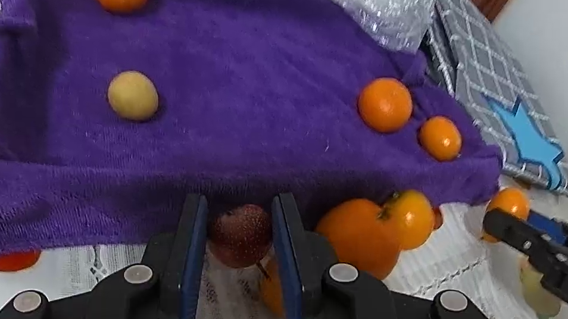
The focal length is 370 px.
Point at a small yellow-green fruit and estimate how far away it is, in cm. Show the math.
Pixel: (133, 96)
Edges: (117, 76), (150, 118)
Span in the image = sqrt((150 - 117)^2 + (118 - 76)^2) = 53 px
Actual span: about 2.7 cm
Distance = focal length * actual span / span in the image = 370 * 2.7 / 53 = 18.8 cm
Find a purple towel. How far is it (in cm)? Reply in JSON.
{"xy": [221, 80], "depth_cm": 23.4}
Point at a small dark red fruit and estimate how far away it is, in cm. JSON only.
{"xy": [242, 234], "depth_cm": 12.4}
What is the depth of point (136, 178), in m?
0.12
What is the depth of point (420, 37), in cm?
32.0
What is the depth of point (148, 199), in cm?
12.7
